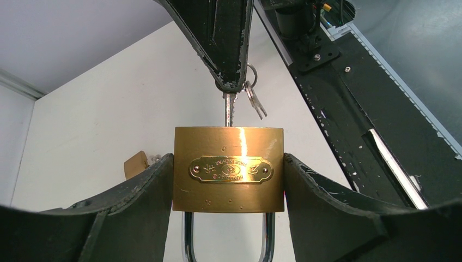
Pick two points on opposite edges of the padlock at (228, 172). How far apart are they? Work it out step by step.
Actual size ~ 4.9 cm
Edges: (228, 127), (228, 212)
Size in pixels = 212 - 127 = 85 px
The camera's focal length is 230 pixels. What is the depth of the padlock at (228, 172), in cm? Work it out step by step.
Depth = focal length * actual size / size in pixels = 230 * 4.9 / 85 = 13.3 cm
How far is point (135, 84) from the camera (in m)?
0.563
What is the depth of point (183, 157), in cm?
14.0
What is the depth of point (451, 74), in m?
0.320
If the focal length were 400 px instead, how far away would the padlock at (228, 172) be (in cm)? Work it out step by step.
Depth = focal length * actual size / size in pixels = 400 * 4.9 / 85 = 23.1 cm
